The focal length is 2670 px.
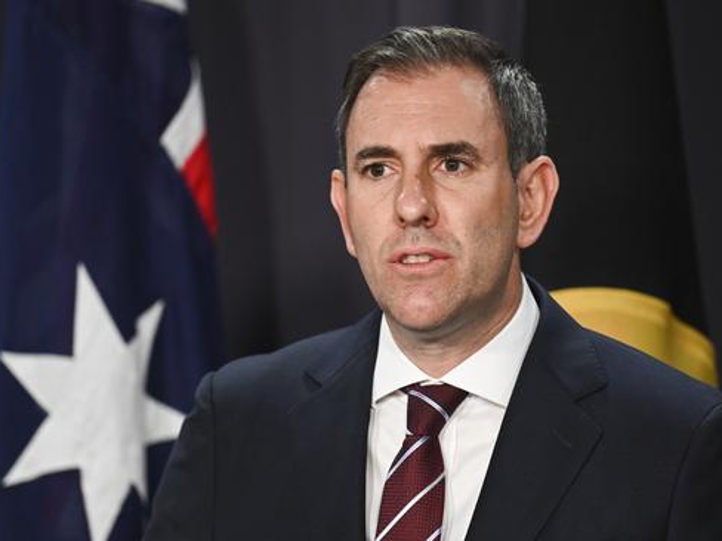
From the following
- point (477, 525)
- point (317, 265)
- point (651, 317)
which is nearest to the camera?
point (477, 525)

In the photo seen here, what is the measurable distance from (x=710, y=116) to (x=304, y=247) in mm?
1044

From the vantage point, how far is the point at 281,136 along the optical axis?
6.00m

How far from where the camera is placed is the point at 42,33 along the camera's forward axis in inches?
198

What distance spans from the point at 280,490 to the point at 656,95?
5.07 ft

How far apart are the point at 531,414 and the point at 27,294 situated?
6.54ft

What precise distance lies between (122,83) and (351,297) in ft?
3.26

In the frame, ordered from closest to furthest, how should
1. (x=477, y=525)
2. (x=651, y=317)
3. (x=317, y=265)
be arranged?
1. (x=477, y=525)
2. (x=651, y=317)
3. (x=317, y=265)

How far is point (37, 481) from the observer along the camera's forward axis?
4.93m

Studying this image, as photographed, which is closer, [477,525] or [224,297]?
[477,525]

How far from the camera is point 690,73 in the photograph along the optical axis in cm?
545

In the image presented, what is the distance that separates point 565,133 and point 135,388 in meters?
1.03

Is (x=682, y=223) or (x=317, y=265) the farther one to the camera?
(x=317, y=265)

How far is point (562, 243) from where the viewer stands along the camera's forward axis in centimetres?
457

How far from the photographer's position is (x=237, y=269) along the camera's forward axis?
6.05 m

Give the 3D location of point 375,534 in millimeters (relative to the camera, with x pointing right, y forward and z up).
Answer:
(17, 3184, -315)

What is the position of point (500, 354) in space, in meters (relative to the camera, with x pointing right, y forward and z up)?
(0.17, 3.34, -0.10)

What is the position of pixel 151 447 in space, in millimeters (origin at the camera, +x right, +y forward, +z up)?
(-406, 5182, -343)

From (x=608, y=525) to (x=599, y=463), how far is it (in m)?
0.13

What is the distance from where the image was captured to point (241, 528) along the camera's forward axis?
330 cm

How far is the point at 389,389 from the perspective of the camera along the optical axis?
338cm

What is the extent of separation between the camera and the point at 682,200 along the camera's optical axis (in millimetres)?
4602

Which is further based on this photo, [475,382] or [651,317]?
[651,317]
